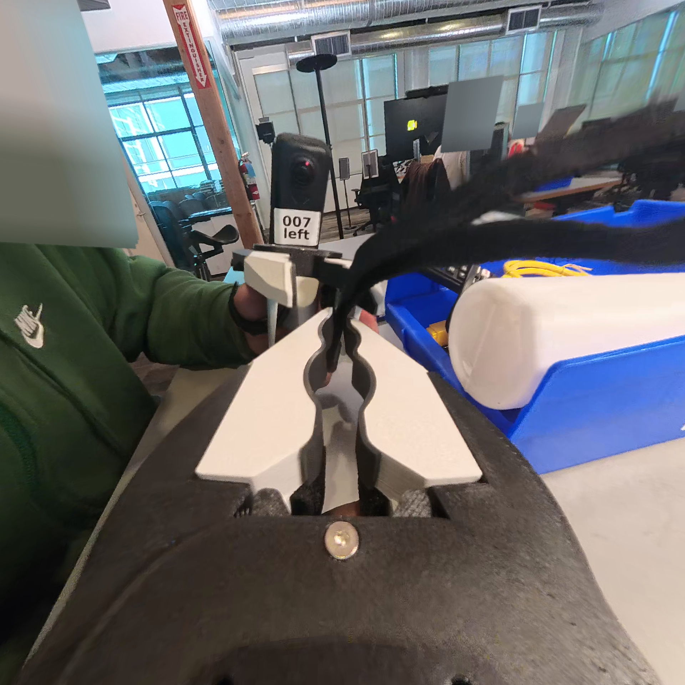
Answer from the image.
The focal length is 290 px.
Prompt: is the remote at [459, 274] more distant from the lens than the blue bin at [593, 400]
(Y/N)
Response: Y

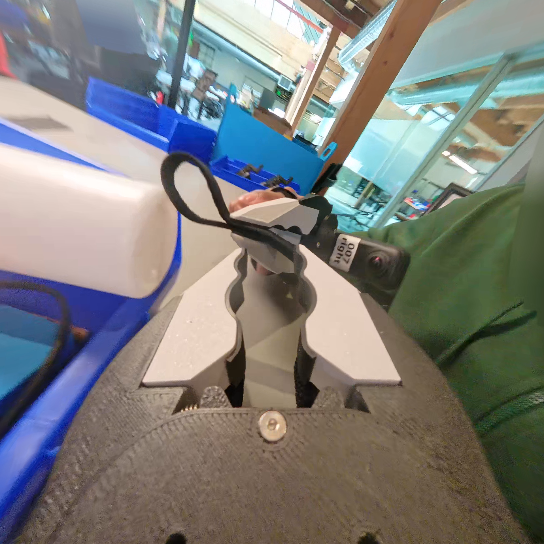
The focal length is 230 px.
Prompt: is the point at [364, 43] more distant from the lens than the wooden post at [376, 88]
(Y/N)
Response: Y

